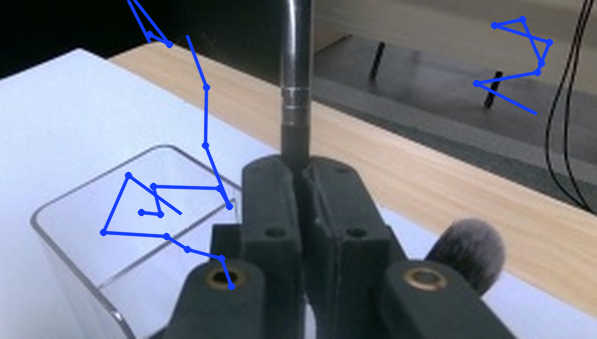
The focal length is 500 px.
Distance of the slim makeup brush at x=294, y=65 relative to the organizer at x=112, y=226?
11.9 centimetres
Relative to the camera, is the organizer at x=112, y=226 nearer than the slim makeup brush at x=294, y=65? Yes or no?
no
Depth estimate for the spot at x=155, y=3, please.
99.4 centimetres
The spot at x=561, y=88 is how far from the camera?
129.6 centimetres
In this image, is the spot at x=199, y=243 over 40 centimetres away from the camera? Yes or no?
no
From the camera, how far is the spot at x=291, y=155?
11.1 centimetres
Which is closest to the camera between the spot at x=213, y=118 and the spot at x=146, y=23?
the spot at x=213, y=118
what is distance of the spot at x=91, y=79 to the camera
46.5 centimetres
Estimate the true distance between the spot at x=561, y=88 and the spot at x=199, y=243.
133.1 centimetres
